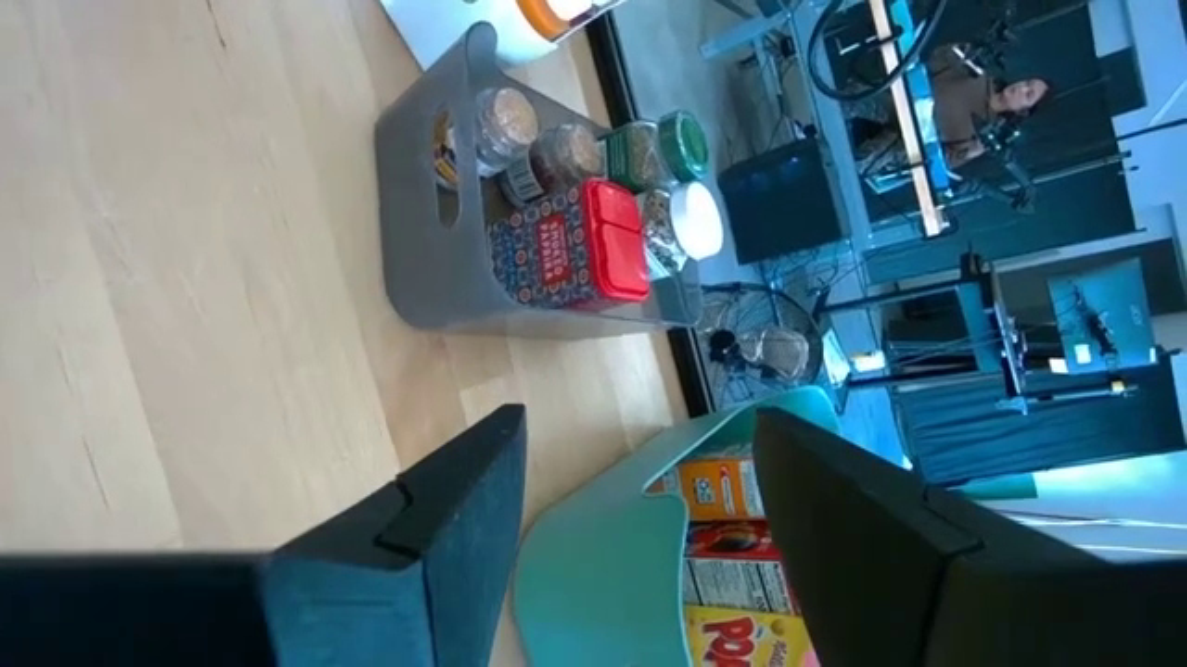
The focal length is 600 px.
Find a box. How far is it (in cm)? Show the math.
Location: (735, 577)
Edge pixels: (740, 521), (740, 608)
Apparent span = 608 - 521 = 87 px
Physical span ≈ 5.4 cm
Distance from the camera = focal length · physical span / apparent span = 600 · 5.4 / 87 = 37.2 cm
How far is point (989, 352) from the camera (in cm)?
299.2
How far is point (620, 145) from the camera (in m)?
0.378
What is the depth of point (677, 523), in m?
0.269
